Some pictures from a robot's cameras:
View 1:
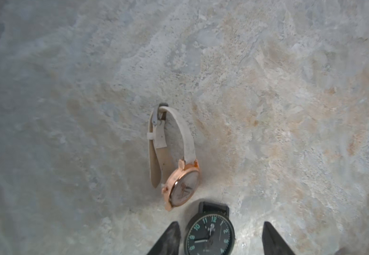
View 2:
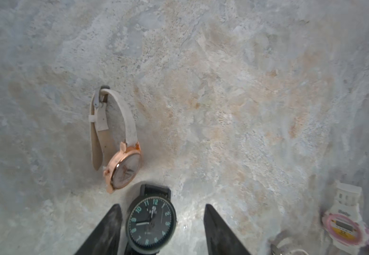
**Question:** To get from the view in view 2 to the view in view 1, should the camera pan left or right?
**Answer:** Left.

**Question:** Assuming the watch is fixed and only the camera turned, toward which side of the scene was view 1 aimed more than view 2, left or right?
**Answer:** Left.

